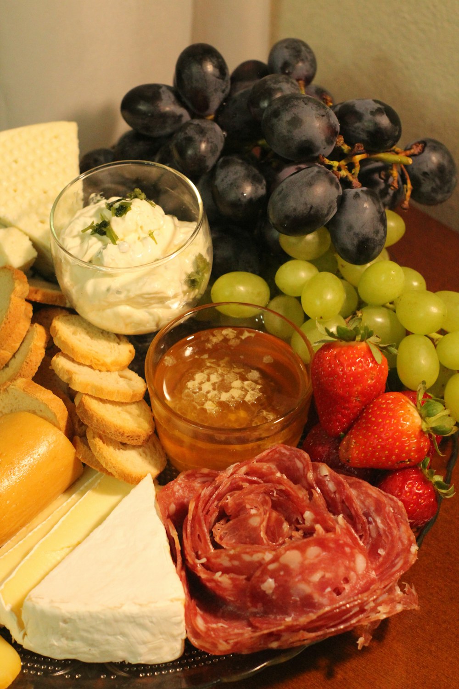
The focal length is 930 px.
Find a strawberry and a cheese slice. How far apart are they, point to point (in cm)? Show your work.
Strawberry: pixel (347, 377), depth ≈ 40.2 cm
Cheese slice: pixel (113, 593), depth ≈ 36.6 cm
Difference in the image plane ≈ 12.8 cm
Depth difference = 40.2 - 36.6 = 3.6 cm
Straight-line distance = sqrt(difference in the image plane^2 + depth difference^2) = sqrt(12.8^2 + 3.6^2) = 13.3 cm
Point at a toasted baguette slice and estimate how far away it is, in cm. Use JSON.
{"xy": [100, 380], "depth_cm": 43.7}
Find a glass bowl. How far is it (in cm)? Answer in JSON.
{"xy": [127, 280], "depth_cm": 42.8}
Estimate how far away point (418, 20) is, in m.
0.538
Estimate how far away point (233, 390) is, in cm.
44.0
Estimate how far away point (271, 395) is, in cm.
43.9
